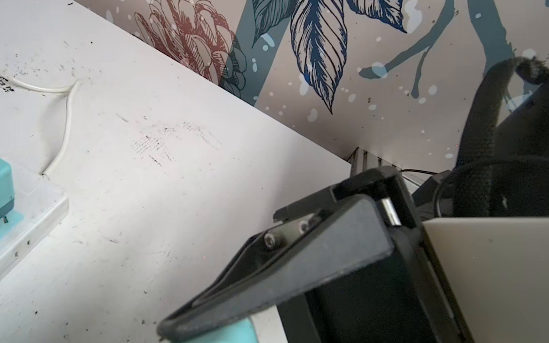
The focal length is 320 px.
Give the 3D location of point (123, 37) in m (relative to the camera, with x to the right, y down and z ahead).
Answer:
(-0.287, -0.239, 0.563)

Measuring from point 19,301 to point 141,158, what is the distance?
202 mm

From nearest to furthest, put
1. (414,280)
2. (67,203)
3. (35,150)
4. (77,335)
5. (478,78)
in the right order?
(414,280) → (77,335) → (67,203) → (35,150) → (478,78)

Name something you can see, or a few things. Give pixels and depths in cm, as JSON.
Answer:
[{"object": "power strip", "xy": [32, 220], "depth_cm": 22.8}]

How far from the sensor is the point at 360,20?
547 mm

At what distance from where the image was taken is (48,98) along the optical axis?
36.8 centimetres

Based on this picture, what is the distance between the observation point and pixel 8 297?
0.21m

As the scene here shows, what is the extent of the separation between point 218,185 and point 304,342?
28.9cm

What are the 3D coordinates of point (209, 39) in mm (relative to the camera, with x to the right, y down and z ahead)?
(-131, -242, 618)

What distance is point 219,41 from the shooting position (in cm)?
61.5

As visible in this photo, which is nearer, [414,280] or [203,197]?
[414,280]

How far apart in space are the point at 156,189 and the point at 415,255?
29.8 cm

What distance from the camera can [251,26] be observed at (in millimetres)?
586

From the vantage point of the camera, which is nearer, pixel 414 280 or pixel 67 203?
pixel 414 280

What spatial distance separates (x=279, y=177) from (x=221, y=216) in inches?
5.34

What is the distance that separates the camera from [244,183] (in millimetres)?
438

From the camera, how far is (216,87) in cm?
58.5

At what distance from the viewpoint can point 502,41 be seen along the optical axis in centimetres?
52.8
